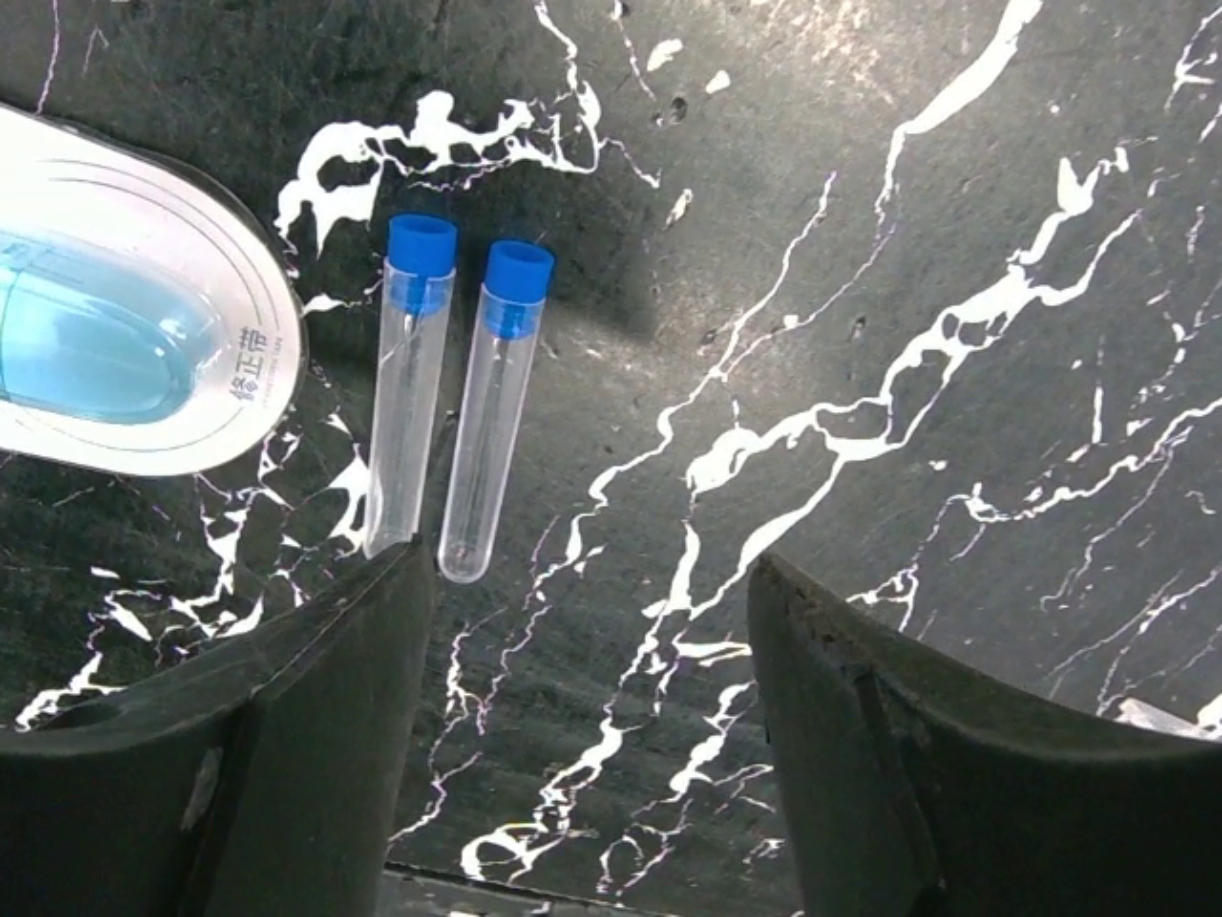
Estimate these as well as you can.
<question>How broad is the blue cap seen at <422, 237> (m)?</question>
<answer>Probably around 0.012 m.</answer>
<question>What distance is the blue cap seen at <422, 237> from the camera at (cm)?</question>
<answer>I'd estimate 15.2 cm.</answer>
